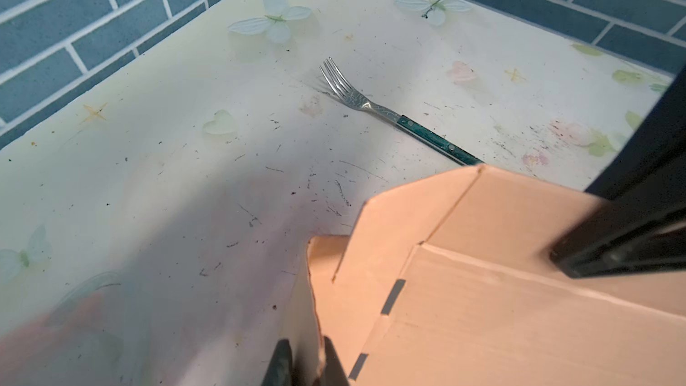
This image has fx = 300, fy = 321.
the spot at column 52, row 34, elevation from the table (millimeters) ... 60
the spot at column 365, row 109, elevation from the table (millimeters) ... 0
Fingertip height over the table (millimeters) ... 147
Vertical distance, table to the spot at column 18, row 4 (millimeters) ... 93
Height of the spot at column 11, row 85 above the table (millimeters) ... 39
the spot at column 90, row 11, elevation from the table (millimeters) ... 63
